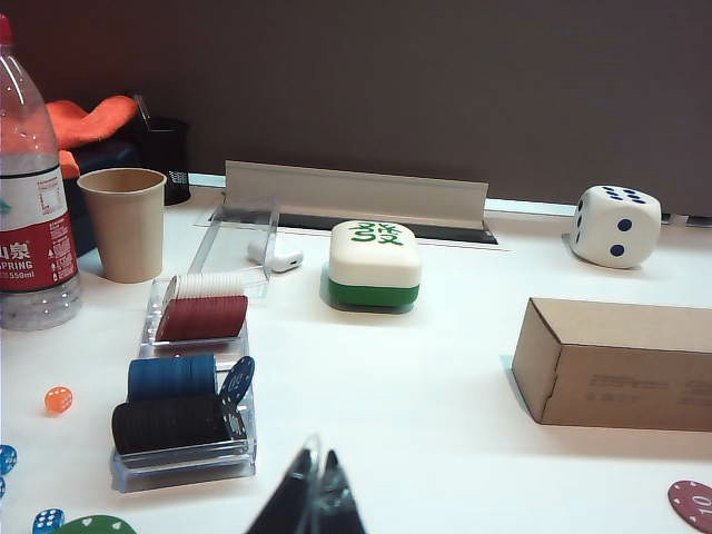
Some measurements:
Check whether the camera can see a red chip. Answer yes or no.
Yes.
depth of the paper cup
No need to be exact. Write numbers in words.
Forty-five centimetres.
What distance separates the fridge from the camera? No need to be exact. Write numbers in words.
Not in the image.
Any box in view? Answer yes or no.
Yes.
